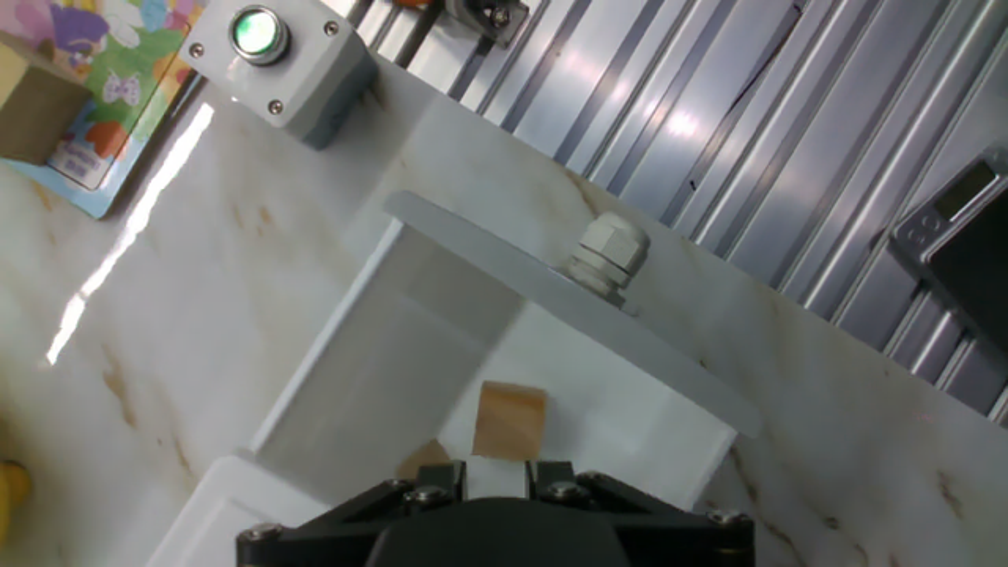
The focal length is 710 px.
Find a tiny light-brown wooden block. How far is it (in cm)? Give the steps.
Pixel: (512, 403)
Opposite edges: (505, 459), (515, 386)
Span in the image = sqrt((515 - 505)**2 + (459 - 386)**2) = 74 px
Physical span ~ 3.3 cm
Depth = focal length * physical span / span in the image = 710 * 3.3 / 74 = 31.7 cm
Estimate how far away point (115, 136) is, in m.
0.445
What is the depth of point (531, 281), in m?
0.268
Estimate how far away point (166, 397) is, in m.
0.454
